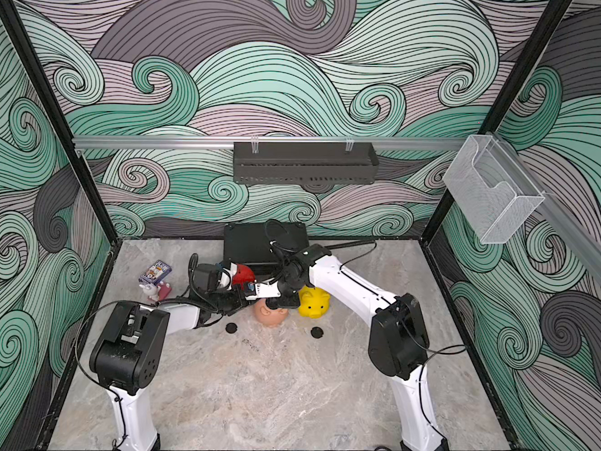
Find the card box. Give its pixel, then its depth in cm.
(155, 274), 110.5 cm
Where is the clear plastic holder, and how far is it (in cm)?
(481, 181), 84.1 cm
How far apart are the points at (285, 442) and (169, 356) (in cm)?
38.7
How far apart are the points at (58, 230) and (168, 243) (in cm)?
37.7
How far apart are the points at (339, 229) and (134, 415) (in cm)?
95.4
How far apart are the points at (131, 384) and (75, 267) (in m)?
0.664
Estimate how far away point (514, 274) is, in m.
0.869
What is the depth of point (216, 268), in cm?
82.1
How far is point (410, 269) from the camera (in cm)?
116.1
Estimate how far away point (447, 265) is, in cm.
116.1
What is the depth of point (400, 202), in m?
1.170
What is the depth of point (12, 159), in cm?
76.7
